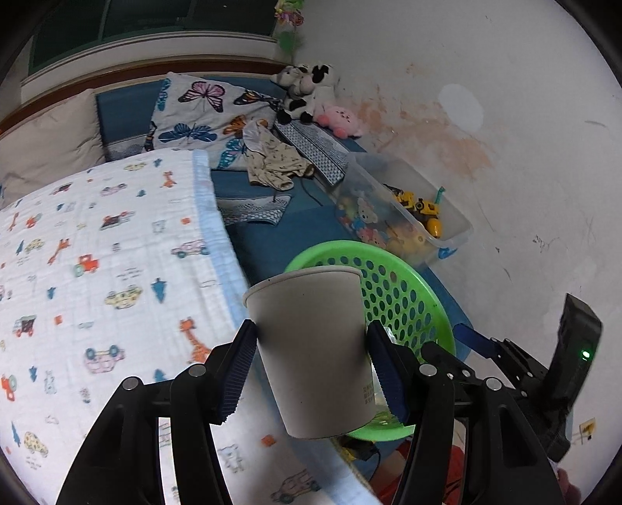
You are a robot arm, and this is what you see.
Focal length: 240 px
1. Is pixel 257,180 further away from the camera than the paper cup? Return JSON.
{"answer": true}
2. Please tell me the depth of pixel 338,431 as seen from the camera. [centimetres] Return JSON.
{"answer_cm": 9.2}
